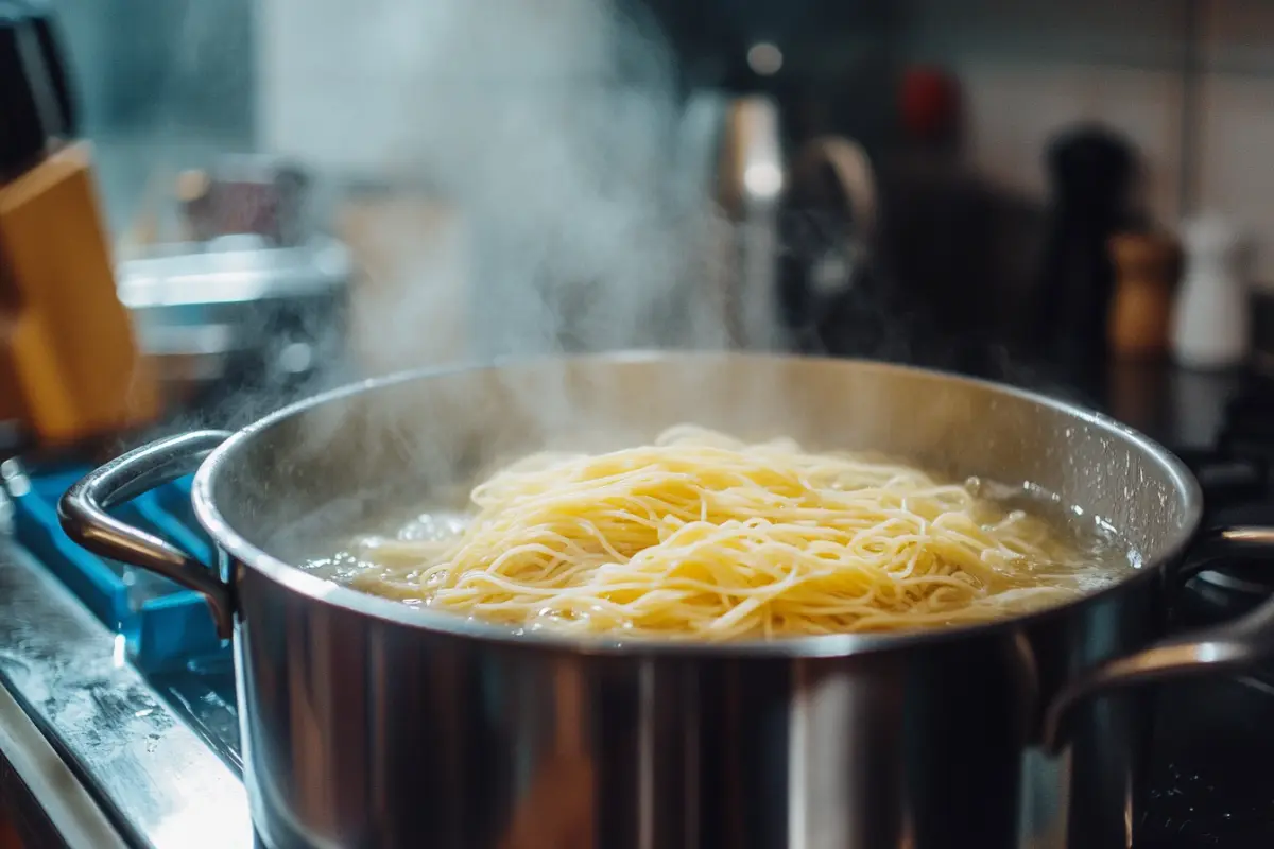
Can you see whether the pot rim seen at <665, 648> or the pot handle seen at <136, 540> is farther from the camera? -> the pot handle
I wonder if point <695, 724> is further away from the camera than point <529, 378>. (yes/no) -> no
Please report the distance between the lens and point <699, 470>. -> 27.7 in
What's the z-distance of point <521, 402> from the camera? -> 30.3 in
Give an estimate of the distance between the pot rim seen at <665, 648> and point <695, 724>. -> 0.8 in
What's the as-the-crow-flies distance from the pot handle seen at <136, 540> to point <521, 402>? -> 8.6 in
